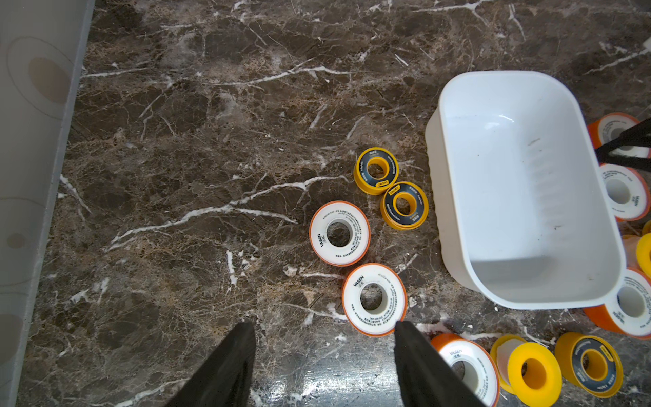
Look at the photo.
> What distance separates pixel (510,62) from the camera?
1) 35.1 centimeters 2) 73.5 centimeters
1
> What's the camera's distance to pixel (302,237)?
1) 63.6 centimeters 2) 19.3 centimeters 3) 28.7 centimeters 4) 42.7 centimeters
3
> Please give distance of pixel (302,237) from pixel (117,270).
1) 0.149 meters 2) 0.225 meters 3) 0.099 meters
2
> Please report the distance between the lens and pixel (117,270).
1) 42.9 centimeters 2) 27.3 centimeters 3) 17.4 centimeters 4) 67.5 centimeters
2
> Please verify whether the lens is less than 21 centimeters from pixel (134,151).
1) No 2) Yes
1
